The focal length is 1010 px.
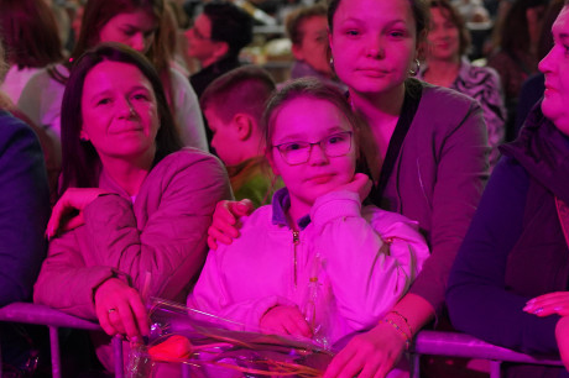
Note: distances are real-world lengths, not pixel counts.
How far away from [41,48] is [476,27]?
5.61m

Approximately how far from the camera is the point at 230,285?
210cm

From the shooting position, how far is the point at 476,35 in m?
8.46

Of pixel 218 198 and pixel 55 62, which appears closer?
pixel 218 198

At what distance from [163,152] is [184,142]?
71 cm

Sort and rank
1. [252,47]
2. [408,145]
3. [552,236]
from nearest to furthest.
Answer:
1. [552,236]
2. [408,145]
3. [252,47]

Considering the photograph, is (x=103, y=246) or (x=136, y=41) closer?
(x=103, y=246)

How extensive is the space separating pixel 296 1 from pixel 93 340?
1104 cm

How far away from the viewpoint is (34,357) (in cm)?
237

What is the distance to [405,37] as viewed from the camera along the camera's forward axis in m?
2.15

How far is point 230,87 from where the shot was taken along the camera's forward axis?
307 centimetres

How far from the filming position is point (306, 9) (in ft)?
14.8

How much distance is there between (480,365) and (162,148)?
103 cm

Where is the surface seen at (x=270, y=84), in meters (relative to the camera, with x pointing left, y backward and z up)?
(0.04, -3.10, 0.32)

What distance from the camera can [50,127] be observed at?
10.4 feet

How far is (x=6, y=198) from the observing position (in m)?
2.35

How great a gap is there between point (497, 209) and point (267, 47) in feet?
27.7

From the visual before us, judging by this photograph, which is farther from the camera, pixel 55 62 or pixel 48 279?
pixel 55 62

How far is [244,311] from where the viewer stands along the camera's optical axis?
1.99 metres

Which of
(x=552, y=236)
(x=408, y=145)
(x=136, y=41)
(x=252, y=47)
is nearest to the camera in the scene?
(x=552, y=236)

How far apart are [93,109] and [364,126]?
674 mm

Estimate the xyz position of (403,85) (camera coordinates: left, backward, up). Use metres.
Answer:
(-0.26, -2.21, 0.23)

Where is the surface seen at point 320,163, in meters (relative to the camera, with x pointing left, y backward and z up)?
(-0.07, -2.01, 0.05)
